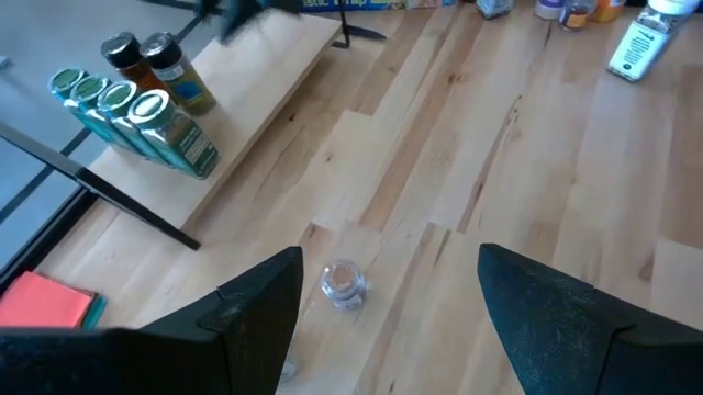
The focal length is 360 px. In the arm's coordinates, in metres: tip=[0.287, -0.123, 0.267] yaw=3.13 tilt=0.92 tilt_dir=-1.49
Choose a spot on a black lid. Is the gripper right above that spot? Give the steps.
Black lid: pixel (159, 48)
Going straight down, the gripper lands at: (401, 374)
Offset right in the image ≈ -0.252 m
Offset up in the image ≈ 0.324 m
Image right, in the arm's axes = (cos(yaw), sin(yaw)) = (cos(3.13), sin(3.13)) = (-1.000, 0.012)
Image up, in the arm's axes = (-sin(yaw), cos(yaw)) = (-0.012, -1.000)
Move = offset right × image right + offset up × image up = -0.252 × (-1.000, 0.012) + 0.324 × (-0.012, -1.000) = (0.248, -0.327) m
Target = tip + move = (0.287, -0.123) + (0.248, -0.327) = (0.535, -0.450) m
Distance to move = √(0.248² + (-0.327)²) = 0.410 m
Lined up (within 0.02 m)? 0.410 ≥ 0.02, so no
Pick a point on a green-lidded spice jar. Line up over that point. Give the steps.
Green-lidded spice jar: pixel (171, 132)
Going straight down, the gripper lands at: (401, 374)
Offset right in the image ≈ -0.224 m
Offset up in the image ≈ 0.219 m
Image right, in the arm's axes = (cos(yaw), sin(yaw)) = (cos(3.13), sin(3.13)) = (-1.000, 0.012)
Image up, in the arm's axes = (-sin(yaw), cos(yaw)) = (-0.012, -1.000)
Move = offset right × image right + offset up × image up = -0.224 × (-1.000, 0.012) + 0.219 × (-0.012, -1.000) = (0.221, -0.222) m
Target = tip + move = (0.287, -0.123) + (0.221, -0.222) = (0.508, -0.345) m
Distance to move = √(0.221² + (-0.222)²) = 0.313 m
Already lined up (within 0.02 m)? 0.313 ≥ 0.02, so no
